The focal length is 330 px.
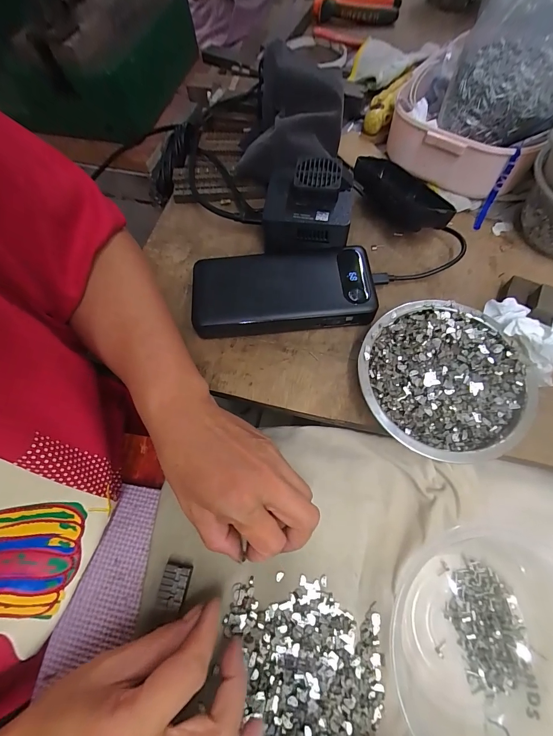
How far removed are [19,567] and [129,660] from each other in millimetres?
98

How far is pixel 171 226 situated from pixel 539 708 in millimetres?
485

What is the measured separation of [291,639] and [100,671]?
0.371 feet

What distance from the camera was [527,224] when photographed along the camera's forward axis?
0.989 ft

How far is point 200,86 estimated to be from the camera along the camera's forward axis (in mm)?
412

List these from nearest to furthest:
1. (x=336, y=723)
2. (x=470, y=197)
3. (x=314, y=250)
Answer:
(x=336, y=723) < (x=314, y=250) < (x=470, y=197)

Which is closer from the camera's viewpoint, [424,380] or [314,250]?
[424,380]

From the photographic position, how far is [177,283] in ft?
1.02

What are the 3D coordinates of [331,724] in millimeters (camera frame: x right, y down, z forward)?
(34, 217, 198)

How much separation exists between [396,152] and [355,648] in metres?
0.45

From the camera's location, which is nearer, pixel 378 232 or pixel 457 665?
pixel 457 665

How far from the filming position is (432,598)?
23.4cm

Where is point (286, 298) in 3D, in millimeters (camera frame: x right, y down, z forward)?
(9, -59, 277)

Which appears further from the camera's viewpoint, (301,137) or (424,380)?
(301,137)

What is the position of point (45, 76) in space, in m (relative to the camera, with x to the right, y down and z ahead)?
(-0.295, -0.372, 0.418)

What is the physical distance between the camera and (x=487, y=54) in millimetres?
283

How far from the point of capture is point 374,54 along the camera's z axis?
38.2 centimetres

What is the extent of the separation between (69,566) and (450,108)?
0.49 metres

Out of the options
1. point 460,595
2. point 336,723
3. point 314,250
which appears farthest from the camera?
point 314,250

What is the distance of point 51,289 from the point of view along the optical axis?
0.22 m

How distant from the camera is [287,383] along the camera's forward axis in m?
0.27

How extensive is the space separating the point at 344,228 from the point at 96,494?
0.917 feet

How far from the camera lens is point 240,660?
0.628 feet
